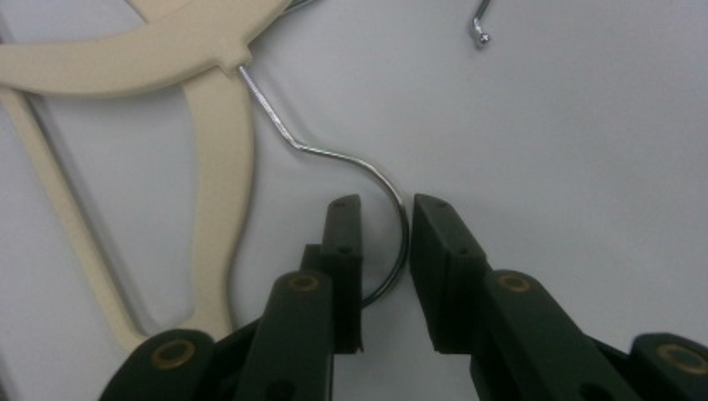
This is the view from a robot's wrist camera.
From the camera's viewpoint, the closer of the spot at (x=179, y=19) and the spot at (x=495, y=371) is the spot at (x=495, y=371).
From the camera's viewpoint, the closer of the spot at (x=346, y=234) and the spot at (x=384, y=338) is the spot at (x=346, y=234).
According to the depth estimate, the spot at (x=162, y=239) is 4.4 inches from the camera.
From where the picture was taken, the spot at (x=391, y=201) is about 4.4 inches away.
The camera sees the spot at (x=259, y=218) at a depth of 4.4 inches.
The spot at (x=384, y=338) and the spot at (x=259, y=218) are 2.1 inches apart.
